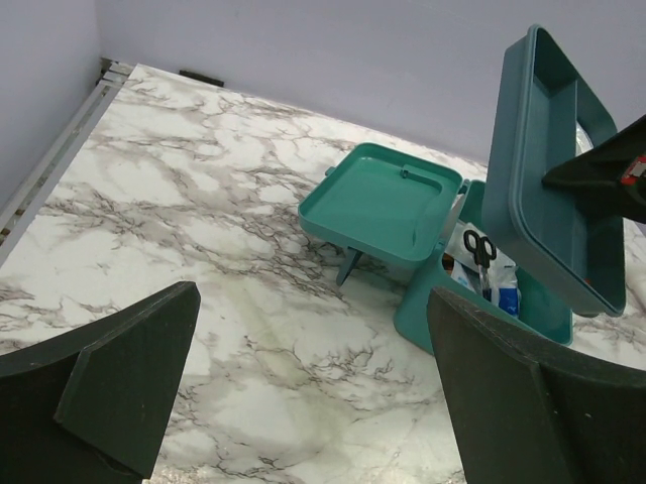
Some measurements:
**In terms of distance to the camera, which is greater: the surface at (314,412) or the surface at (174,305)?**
That would be the surface at (314,412).

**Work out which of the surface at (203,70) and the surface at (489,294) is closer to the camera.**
It's the surface at (489,294).

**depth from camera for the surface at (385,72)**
Somewhere near 717 mm.

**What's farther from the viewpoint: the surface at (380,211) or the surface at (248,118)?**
It's the surface at (248,118).

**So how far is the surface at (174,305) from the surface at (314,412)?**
About 307 mm, straight-line.

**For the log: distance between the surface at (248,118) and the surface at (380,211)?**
It comes to 319 mm.

